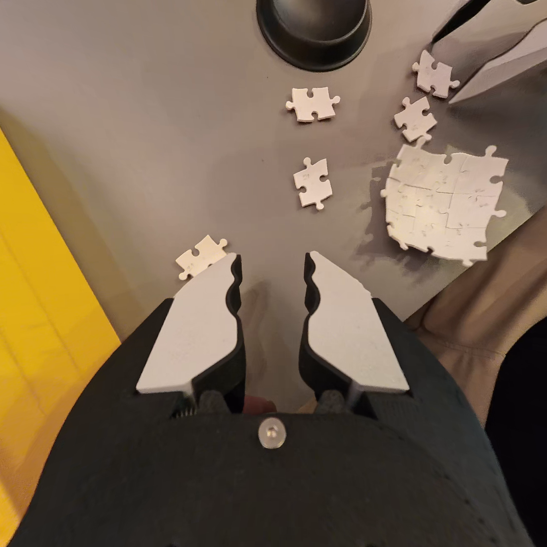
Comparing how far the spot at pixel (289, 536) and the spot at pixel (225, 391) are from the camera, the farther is the spot at pixel (225, 391).
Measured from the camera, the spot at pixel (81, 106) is 16.6 cm away.
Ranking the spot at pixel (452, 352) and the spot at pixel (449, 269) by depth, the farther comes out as the spot at pixel (452, 352).
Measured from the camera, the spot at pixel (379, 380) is 6.3 cm away.
